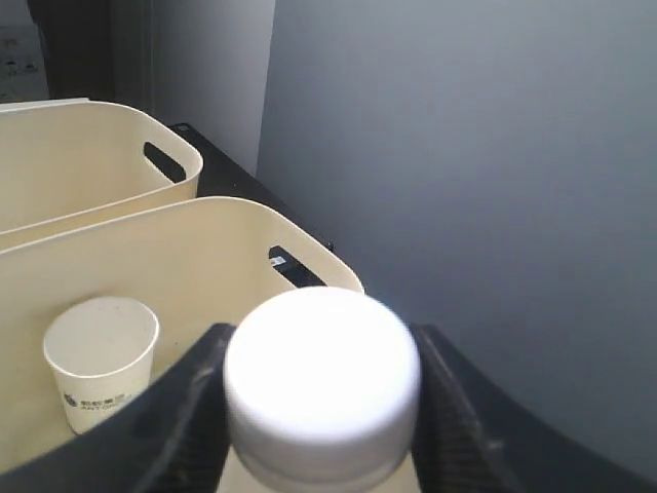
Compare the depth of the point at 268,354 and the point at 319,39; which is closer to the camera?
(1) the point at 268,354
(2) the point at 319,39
1
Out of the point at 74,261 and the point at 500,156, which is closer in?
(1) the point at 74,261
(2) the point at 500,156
1
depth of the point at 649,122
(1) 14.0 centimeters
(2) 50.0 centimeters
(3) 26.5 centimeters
2
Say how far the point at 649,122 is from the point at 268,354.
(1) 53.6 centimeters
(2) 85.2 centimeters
1
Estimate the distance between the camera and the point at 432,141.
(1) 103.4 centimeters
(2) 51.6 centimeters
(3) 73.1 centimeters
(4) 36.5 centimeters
3
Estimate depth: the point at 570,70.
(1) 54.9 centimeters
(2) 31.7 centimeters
1
